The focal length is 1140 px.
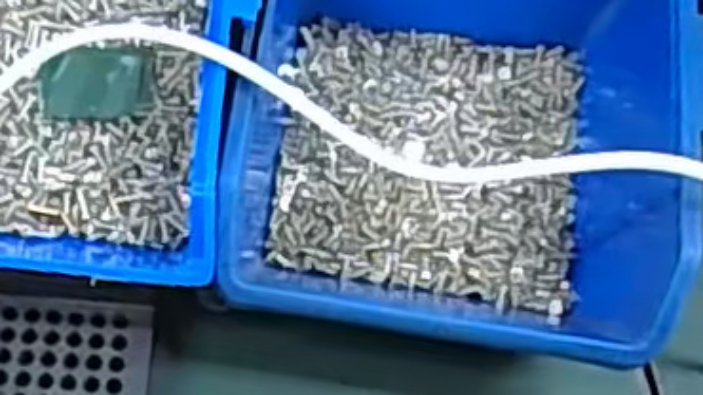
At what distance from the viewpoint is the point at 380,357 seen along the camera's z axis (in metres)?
0.32

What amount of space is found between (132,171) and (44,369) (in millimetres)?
58

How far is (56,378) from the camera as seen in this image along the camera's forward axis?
28.6 centimetres

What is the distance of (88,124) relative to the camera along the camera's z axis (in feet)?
1.03

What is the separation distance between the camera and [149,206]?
0.991ft

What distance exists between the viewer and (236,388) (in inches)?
12.13

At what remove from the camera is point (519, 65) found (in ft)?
1.17

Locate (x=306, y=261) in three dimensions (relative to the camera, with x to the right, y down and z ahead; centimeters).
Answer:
(-1.2, 1.7, 31.4)

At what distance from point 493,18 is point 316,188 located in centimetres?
8.0

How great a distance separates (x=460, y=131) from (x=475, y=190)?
0.02 meters

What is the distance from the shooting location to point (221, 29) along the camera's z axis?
0.28 metres

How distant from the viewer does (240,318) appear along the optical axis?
317mm

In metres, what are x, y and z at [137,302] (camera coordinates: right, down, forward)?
(-0.057, 0.028, 0.299)

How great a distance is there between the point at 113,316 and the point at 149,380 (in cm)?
2.0

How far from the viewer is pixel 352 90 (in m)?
0.34

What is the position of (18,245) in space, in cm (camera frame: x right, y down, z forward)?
(-8.8, 1.3, 29.4)

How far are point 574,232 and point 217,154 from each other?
11.4cm

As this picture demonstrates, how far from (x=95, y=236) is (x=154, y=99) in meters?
0.04

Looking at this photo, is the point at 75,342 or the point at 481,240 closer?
the point at 75,342
